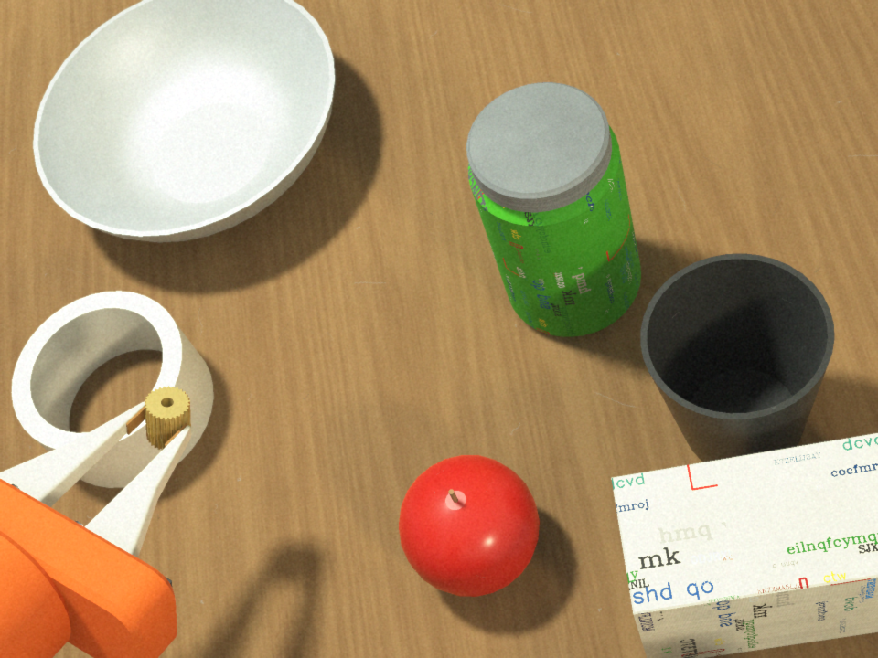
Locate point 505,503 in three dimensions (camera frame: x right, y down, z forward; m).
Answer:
(0.031, 0.081, 0.659)

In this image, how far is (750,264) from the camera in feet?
2.159

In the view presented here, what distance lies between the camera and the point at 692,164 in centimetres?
79.7

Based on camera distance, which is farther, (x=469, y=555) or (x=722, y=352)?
(x=722, y=352)

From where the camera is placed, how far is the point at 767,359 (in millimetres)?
709

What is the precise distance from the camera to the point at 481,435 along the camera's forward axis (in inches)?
29.21

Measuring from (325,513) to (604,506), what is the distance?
146 millimetres

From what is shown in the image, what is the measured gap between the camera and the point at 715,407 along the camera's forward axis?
71.7 centimetres

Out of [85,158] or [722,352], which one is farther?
[85,158]

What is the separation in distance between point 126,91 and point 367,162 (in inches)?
6.64

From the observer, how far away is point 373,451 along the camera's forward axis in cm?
75.1

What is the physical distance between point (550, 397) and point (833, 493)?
18.1 centimetres

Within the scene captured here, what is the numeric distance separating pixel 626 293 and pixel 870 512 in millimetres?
193

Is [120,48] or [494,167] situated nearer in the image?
[494,167]

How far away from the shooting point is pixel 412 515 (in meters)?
0.666

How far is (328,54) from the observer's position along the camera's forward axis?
827 millimetres

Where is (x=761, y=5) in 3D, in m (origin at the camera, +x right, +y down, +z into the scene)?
(0.192, -0.193, 0.843)
